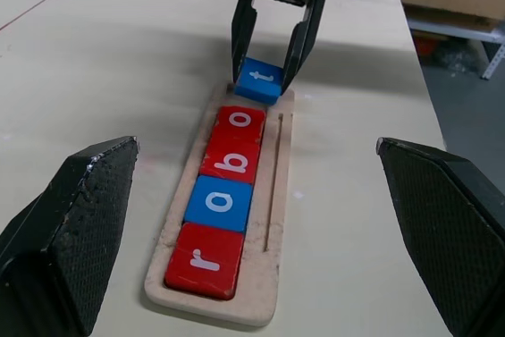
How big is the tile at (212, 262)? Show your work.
Physical size ≈ 3.2 cm
Opposite edges: (172, 253), (238, 268)
Size in the image = √((238 − 172)² + (268 − 253)²) = 68 px
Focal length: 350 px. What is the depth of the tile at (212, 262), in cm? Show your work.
Depth = focal length × physical size ÷ size in the image = 350 × 3.2 ÷ 68 = 16.5 cm
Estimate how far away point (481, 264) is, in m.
0.062
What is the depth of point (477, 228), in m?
0.063
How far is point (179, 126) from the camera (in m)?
0.246
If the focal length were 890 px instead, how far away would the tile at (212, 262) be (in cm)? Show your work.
Depth = focal length × physical size ÷ size in the image = 890 × 3.2 ÷ 68 = 41.9 cm
